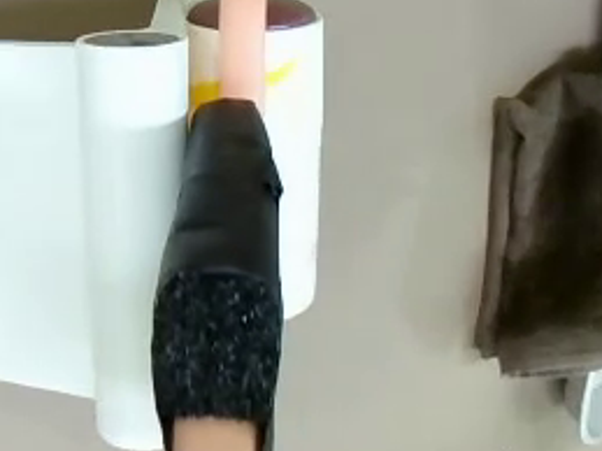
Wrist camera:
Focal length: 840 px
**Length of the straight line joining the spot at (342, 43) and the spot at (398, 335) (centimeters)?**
16.1 centimeters

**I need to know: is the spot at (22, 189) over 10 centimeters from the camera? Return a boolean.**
true

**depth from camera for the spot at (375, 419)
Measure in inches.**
17.4 inches

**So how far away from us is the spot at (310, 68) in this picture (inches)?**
10.2 inches

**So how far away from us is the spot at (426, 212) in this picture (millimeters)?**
418 millimeters

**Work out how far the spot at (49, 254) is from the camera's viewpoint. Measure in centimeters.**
21.5 centimeters

